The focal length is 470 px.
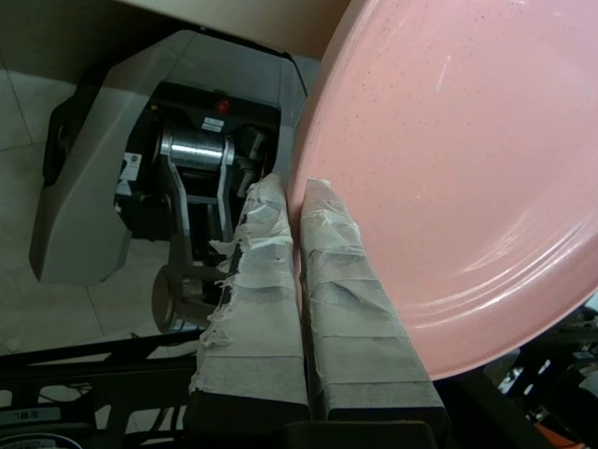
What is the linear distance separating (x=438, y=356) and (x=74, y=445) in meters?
0.231

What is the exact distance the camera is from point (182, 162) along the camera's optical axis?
95.7cm

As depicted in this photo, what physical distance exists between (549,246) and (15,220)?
118.2 cm

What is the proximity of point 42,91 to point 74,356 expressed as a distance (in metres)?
0.850

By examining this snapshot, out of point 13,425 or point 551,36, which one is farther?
point 13,425

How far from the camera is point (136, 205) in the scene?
38.85 inches

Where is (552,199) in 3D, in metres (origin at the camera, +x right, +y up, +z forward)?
(0.111, 0.011, 0.216)

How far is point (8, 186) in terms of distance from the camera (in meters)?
1.029

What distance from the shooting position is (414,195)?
0.602ft

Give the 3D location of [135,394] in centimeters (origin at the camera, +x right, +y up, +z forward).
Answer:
(-11.3, -11.6, 30.8)

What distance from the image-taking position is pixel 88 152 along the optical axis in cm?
83.5

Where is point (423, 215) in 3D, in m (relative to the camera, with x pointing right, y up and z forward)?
(0.049, 0.004, 0.192)

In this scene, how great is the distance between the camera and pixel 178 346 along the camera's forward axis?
1.147ft

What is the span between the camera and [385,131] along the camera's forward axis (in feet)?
0.518

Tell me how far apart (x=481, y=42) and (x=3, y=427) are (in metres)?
0.319

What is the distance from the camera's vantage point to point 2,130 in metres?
0.960

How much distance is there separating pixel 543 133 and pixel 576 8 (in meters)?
0.047

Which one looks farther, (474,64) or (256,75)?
(256,75)

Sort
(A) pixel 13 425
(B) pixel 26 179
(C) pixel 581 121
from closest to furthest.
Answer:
(C) pixel 581 121 → (A) pixel 13 425 → (B) pixel 26 179

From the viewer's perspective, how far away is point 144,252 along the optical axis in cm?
128.0

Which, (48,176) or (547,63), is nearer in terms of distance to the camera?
(547,63)

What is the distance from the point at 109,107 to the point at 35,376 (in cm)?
64.5

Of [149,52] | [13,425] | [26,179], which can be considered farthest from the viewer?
[26,179]
